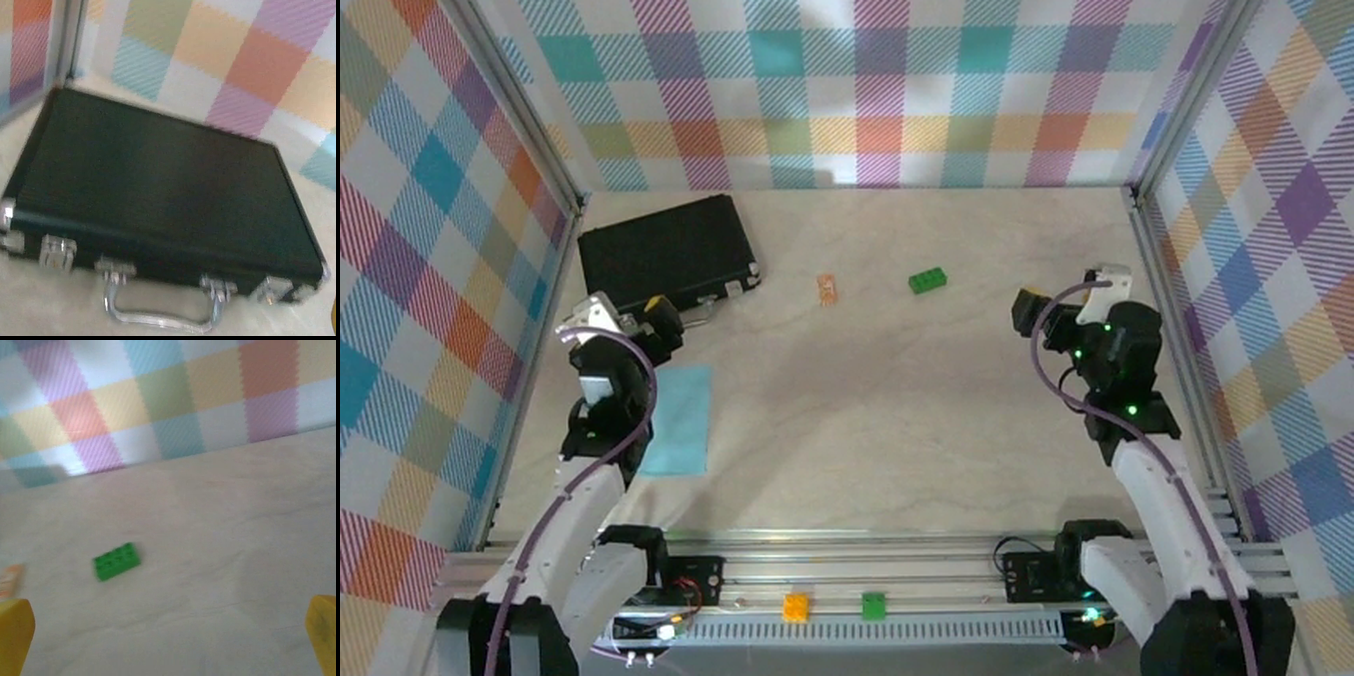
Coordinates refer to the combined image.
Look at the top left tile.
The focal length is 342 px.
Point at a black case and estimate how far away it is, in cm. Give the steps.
Pixel: (163, 201)
Edge pixels: (10, 179), (328, 270)
Size in pixels = √((328 − 10)² + (270 − 179)²) = 331 px
Real size ≈ 29.0 cm
Distance = focal length × real size ÷ size in pixels = 342 × 29.0 ÷ 331 = 30.0 cm
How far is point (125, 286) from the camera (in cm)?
30.6
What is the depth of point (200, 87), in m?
0.537
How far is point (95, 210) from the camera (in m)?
0.276
